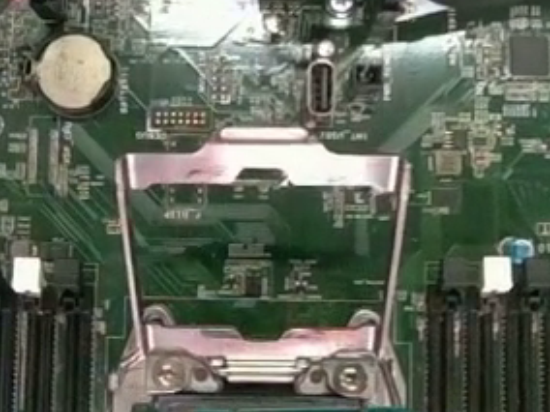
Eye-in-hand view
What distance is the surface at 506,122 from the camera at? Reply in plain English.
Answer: It's 0.209 metres away.
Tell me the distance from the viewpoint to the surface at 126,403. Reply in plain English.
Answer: That's 0.197 metres.
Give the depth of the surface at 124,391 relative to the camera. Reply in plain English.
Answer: It's 0.197 metres away.
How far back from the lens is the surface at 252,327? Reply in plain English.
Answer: Approximately 0.202 metres.
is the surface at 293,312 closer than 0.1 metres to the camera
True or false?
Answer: false
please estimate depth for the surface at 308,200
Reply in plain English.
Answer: 0.205 metres from the camera.
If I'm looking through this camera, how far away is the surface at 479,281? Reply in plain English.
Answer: Maybe 0.189 metres.
